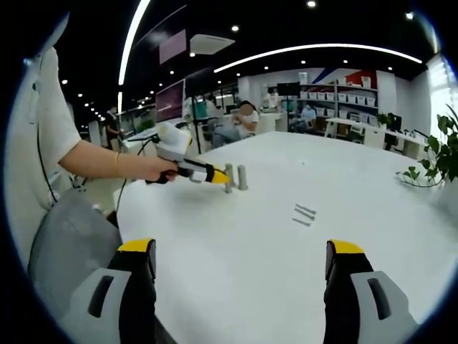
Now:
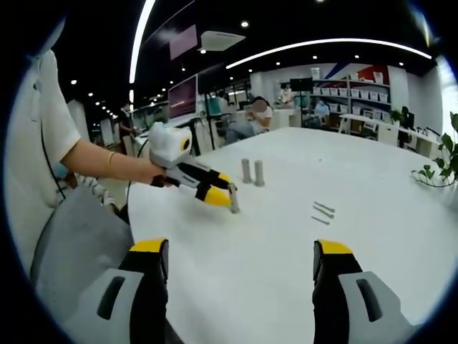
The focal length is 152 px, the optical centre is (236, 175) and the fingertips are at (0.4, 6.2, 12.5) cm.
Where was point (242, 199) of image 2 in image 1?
[228, 202]
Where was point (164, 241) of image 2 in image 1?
[151, 241]
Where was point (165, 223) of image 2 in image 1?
[154, 225]
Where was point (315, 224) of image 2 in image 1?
[296, 225]
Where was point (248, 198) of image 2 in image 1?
[233, 201]
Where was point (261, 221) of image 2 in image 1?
[245, 223]
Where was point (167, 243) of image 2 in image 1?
[154, 243]
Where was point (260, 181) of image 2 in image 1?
[243, 185]
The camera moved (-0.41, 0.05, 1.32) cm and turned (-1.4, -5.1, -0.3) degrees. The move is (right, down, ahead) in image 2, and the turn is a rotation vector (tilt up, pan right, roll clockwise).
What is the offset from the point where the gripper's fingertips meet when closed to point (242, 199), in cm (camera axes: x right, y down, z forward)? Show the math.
Match in image 1: (228, 202)
Lens distortion: small
Without the rotation = (228, 202) rotated by (1.4, 5.1, 0.3) degrees = (241, 198)
Parallax in x = 241 - 242 = -1 px, too small to triangulate
Depth by eye: about 34.4 cm
Right of the camera: about 1.5 cm
Down from the camera: about 5.6 cm
Offset = (right, down, depth) - fingertips = (1.5, 5.6, 34.4) - (0.4, 6.2, 12.5) = (1.1, -0.6, 21.9) cm
If I closed now, would that point be between the fingertips? no
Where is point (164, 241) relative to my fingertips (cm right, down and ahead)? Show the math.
Match in image 1: (151, 241)
Lens distortion: too large to triangulate
Depth by eye: about 13.3 cm
Right of the camera: about -7.3 cm
Down from the camera: about 6.8 cm
Offset = (right, down, depth) - fingertips = (-7.3, 6.8, 13.3) - (0.4, 6.2, 12.5) = (-7.7, 0.6, 0.8) cm
If I closed now, would that point be between the fingertips? no
